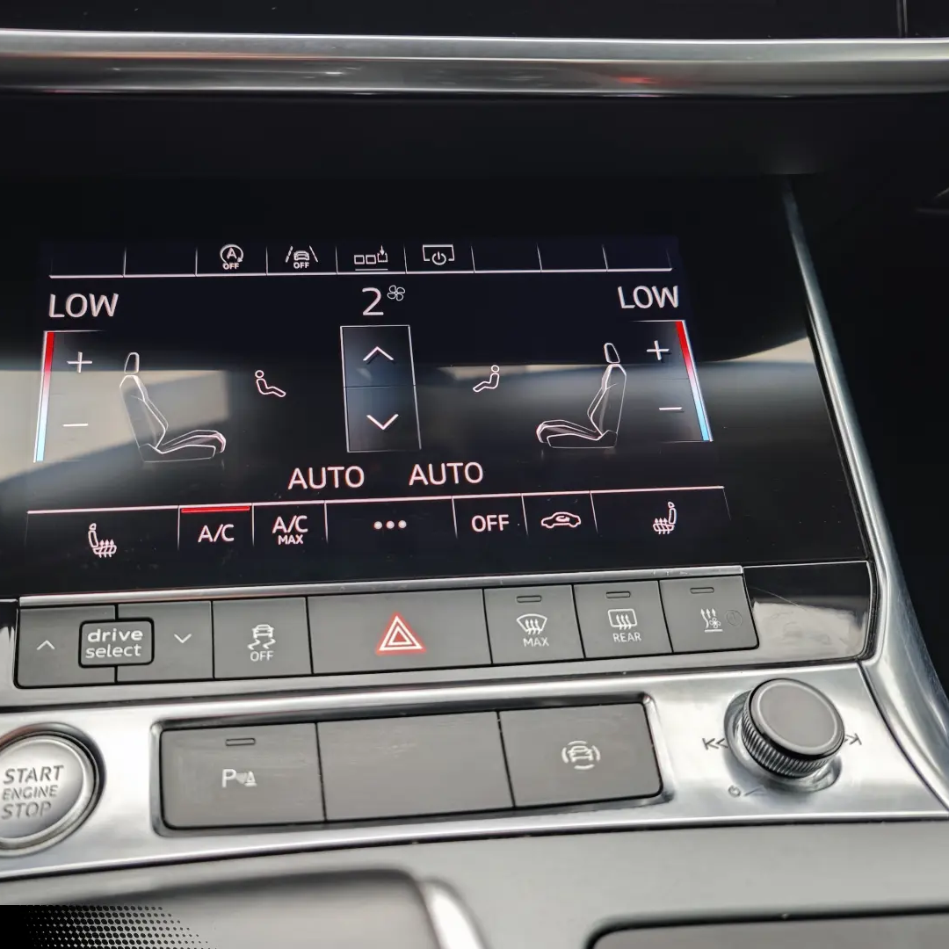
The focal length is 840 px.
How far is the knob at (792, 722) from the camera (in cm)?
20.5
